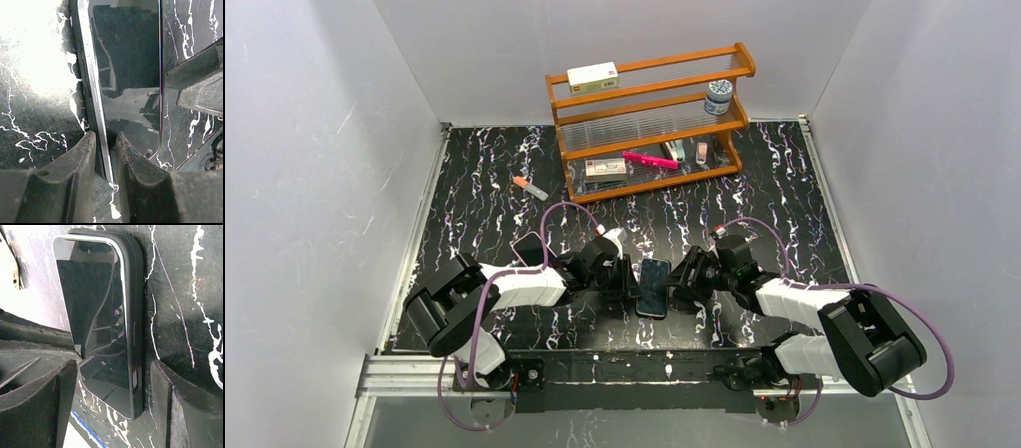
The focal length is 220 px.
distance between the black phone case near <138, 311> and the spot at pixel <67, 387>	6.1 cm.
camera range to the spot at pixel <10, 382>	20.3 cm.
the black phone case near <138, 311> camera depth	13.5 cm.
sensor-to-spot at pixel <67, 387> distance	12.6 cm.
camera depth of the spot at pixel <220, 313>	9.7 cm.
